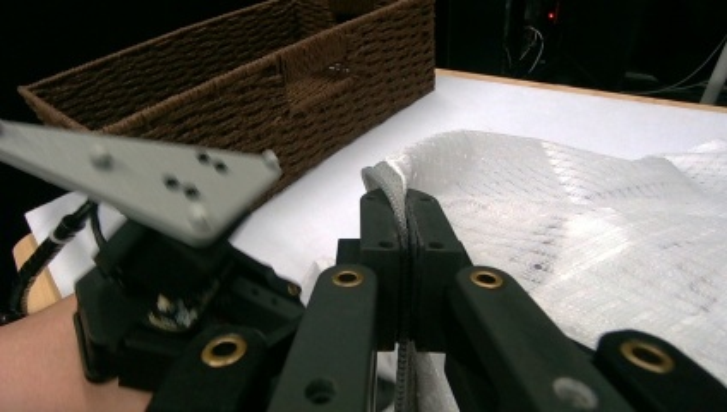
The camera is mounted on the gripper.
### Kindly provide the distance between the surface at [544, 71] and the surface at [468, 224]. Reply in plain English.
The surface at [544, 71] and the surface at [468, 224] are 1793 millimeters apart.

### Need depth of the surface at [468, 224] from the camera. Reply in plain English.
The surface at [468, 224] sits 211 millimeters from the camera.

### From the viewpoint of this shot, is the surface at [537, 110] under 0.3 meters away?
No

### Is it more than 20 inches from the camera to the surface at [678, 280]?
No

